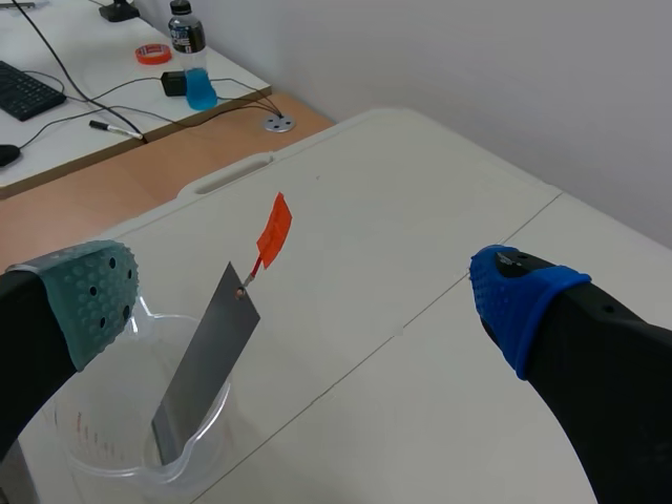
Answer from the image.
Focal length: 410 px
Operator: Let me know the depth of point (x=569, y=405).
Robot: 0.082 meters.
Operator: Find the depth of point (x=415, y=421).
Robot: 0.299 meters.
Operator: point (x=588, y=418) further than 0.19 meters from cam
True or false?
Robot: False.
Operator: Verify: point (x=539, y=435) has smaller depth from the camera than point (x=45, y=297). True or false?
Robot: False.
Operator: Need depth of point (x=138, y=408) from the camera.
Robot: 0.299 meters.
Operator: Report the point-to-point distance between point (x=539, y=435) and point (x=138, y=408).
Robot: 0.293 meters.
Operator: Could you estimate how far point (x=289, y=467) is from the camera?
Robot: 0.276 meters.
